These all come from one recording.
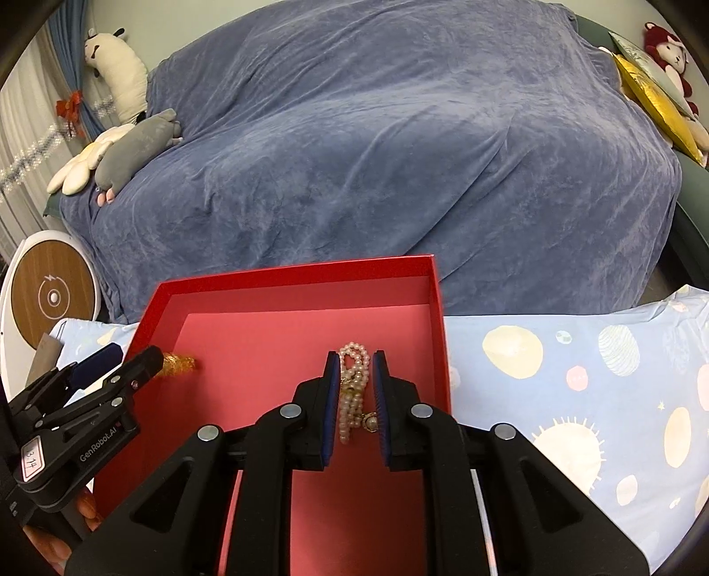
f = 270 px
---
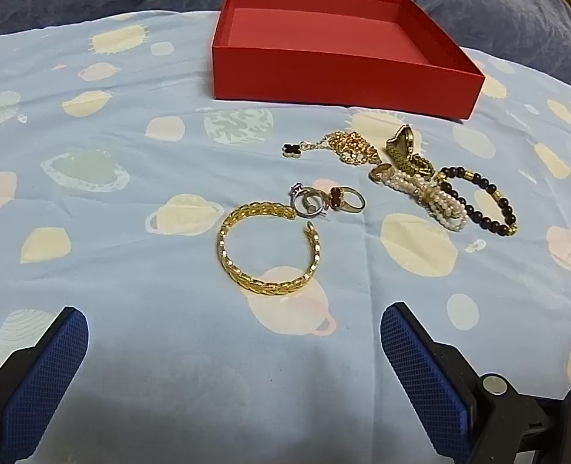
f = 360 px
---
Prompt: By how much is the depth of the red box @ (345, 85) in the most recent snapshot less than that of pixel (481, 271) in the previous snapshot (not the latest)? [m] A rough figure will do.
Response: 0.29 m

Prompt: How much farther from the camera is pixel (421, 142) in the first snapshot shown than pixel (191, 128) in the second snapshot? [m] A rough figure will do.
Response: 0.20 m

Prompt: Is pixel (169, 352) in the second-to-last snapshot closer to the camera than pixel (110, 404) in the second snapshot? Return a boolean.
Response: false

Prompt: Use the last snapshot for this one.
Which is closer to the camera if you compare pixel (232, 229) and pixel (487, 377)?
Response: pixel (487, 377)

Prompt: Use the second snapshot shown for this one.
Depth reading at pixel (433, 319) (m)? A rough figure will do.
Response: roughly 0.19 m

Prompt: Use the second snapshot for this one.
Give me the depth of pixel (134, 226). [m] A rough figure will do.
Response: roughly 0.20 m

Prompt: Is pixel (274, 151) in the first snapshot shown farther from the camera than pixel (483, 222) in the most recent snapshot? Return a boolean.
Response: true

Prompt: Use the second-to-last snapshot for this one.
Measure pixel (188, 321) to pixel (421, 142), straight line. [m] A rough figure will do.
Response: roughly 0.49 m

